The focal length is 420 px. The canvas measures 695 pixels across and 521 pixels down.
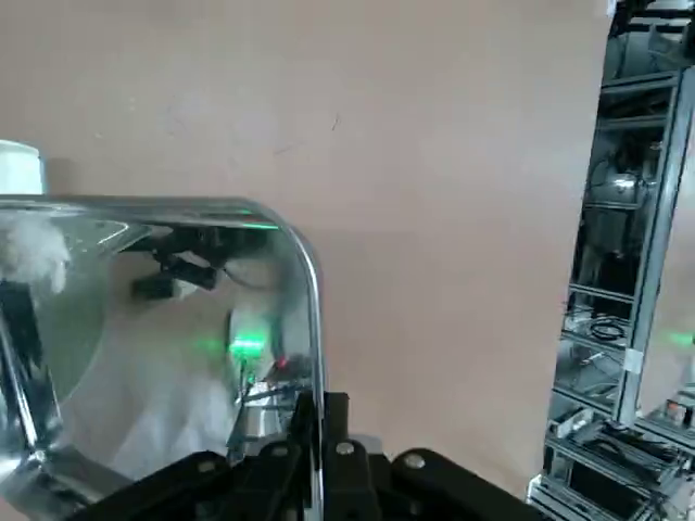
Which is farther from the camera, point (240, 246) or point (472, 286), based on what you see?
point (472, 286)

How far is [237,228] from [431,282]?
52.6cm

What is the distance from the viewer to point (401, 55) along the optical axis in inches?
21.82

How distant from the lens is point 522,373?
904 mm

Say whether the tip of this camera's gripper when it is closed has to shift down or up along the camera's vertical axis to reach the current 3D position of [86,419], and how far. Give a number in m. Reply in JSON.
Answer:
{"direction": "down", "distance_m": 0.041}

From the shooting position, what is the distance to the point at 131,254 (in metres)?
0.210

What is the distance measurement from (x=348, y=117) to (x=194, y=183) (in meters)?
0.209

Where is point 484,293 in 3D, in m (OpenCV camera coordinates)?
(0.247, 0.057, 0.764)

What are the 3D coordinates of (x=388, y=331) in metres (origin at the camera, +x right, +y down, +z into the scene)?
(0.059, 0.104, 0.631)

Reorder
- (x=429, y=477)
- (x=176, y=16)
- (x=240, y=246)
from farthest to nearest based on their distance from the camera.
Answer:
1. (x=176, y=16)
2. (x=240, y=246)
3. (x=429, y=477)

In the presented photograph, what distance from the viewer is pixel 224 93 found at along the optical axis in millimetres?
429

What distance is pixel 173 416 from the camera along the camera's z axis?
0.705ft

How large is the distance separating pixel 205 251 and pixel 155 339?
0.062 meters

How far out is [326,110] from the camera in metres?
0.502

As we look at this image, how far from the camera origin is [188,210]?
173 mm

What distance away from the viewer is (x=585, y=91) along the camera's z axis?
0.853m

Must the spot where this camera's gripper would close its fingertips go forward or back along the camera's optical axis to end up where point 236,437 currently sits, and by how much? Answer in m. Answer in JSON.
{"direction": "forward", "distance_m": 0.049}

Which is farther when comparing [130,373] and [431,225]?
[431,225]

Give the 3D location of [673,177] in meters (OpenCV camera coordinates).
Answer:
(1.038, -0.272, 1.332)

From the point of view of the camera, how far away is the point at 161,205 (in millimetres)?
175

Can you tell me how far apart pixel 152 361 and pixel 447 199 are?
53.2cm

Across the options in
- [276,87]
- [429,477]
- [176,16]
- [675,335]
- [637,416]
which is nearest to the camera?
[429,477]

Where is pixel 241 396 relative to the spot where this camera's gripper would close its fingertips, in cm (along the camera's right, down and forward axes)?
(-4.3, 1.0, 4.4)

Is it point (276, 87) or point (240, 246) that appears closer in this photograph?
point (240, 246)

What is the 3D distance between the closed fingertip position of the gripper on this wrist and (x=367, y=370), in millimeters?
477

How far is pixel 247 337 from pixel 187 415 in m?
0.059

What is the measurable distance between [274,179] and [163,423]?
1.036 ft
